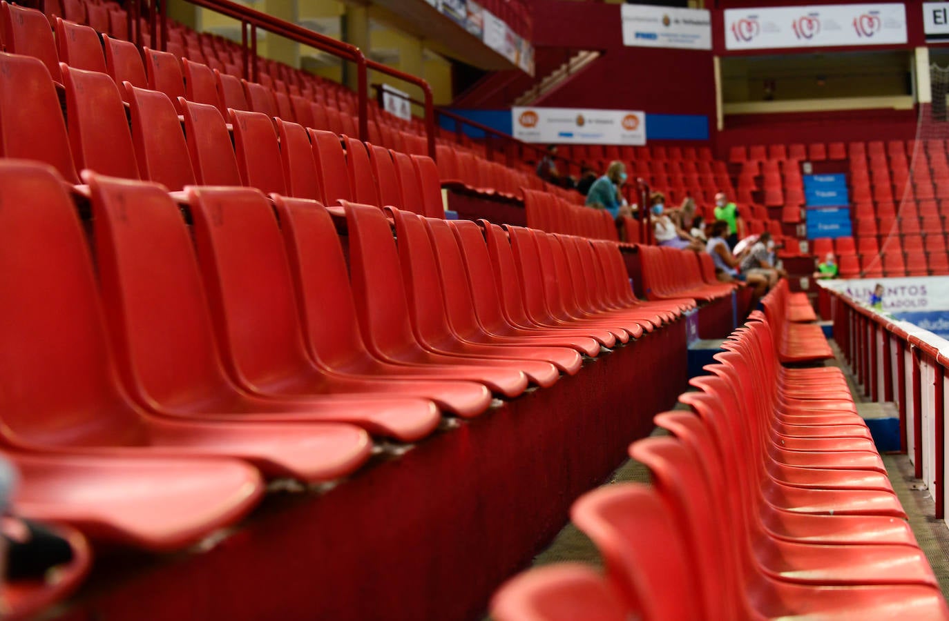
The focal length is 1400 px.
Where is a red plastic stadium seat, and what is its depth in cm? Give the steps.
Position in the image: (136, 496)
Edges: (18, 490), (257, 499)
Apparent size = √((257 − 18)² + (499 − 490)²) = 239 px
Real size ≈ 44.3 cm
Depth = focal length × real size ÷ apparent size = 1400 × 44.3 ÷ 239 = 259.5 cm
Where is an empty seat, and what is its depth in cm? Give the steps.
Position in the image: (98, 124)
Edges: (77, 69), (118, 176)
Apparent size = √((118 − 77)² + (176 − 69)²) = 115 px
Real size ≈ 30.9 cm
Depth = focal length × real size ÷ apparent size = 1400 × 30.9 ÷ 115 = 376.2 cm
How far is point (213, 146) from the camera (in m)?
3.99
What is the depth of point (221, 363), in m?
3.03
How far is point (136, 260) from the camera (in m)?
2.92
